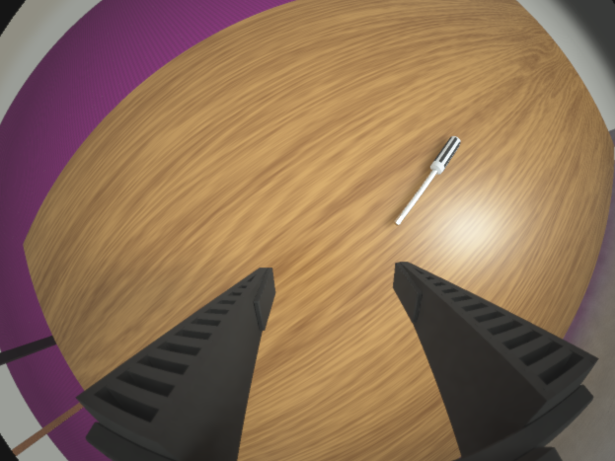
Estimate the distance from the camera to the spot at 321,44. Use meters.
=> 0.244 m
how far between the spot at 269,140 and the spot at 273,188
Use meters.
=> 0.053 m
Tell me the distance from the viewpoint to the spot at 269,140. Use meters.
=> 0.231 m
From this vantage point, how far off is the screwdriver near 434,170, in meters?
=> 0.223 m
